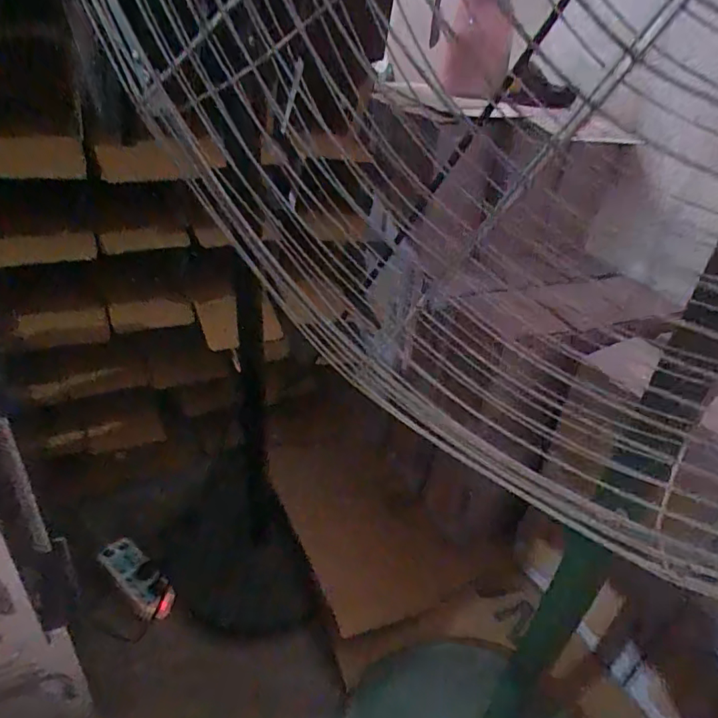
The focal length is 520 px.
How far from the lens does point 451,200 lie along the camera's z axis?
0.274 meters

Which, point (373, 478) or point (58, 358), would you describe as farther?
point (373, 478)

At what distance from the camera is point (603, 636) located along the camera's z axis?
0.950m

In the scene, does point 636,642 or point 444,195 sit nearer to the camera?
point 444,195

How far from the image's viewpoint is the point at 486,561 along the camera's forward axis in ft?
3.635

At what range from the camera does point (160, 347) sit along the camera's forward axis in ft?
3.581

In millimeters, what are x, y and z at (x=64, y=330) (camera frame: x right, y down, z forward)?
(-568, -55, 1005)

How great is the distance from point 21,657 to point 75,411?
1.915ft

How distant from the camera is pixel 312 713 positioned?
2.820 feet

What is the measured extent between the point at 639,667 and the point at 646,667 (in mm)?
13

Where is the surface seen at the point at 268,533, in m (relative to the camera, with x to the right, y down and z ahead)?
(-0.215, 0.413, 1.231)

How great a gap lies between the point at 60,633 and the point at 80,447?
54.8 centimetres

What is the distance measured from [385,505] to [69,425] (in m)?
0.720

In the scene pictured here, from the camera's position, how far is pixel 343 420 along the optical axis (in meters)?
1.217

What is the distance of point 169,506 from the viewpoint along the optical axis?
4.024 feet

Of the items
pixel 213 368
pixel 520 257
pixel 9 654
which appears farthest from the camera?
pixel 213 368

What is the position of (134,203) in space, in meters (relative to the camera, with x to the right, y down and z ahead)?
(-0.372, -0.258, 0.862)

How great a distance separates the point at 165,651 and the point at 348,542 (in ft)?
1.399

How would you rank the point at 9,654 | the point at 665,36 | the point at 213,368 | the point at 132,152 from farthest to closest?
1. the point at 213,368
2. the point at 132,152
3. the point at 9,654
4. the point at 665,36

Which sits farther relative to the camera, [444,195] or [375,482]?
[375,482]

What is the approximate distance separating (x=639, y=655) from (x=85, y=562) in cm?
101.8

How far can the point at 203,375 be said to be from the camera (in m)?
1.126

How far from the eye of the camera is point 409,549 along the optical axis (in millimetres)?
1159
